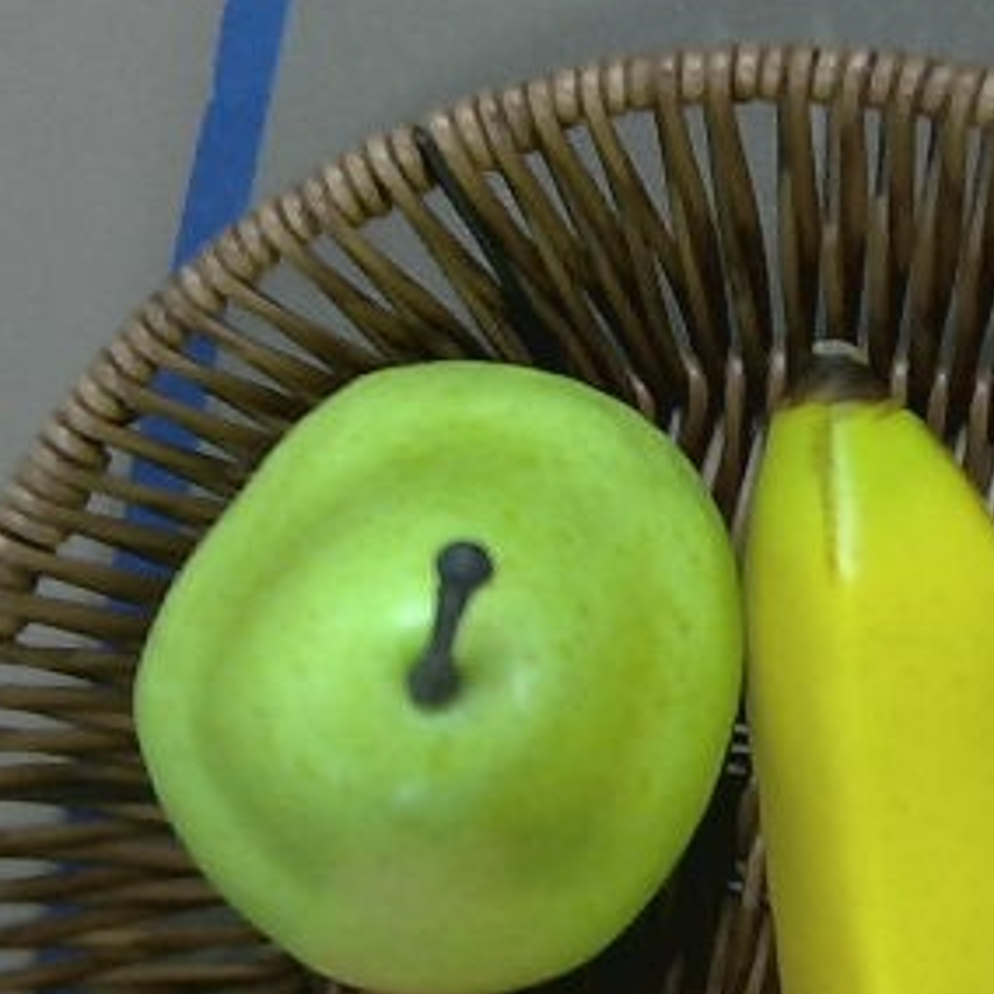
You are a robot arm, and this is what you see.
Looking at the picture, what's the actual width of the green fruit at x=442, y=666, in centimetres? 6.6 cm
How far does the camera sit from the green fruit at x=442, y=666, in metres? 0.167 m
